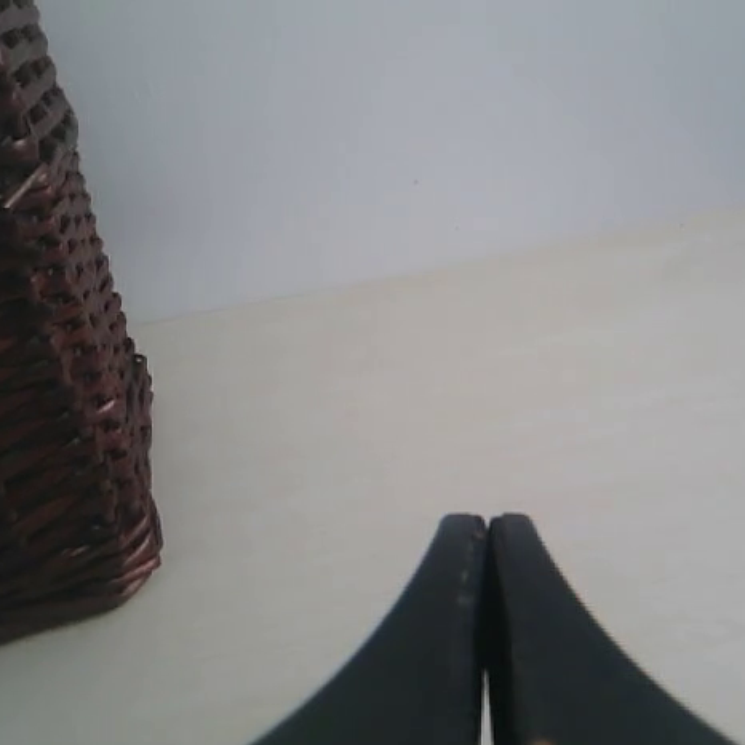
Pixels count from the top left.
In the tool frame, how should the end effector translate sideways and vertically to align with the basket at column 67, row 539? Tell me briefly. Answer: Move 0.180 m to the left and 0.125 m down.
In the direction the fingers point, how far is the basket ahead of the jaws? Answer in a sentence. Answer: The fingertips would draw level with the basket after a forward move of 0.200 m.
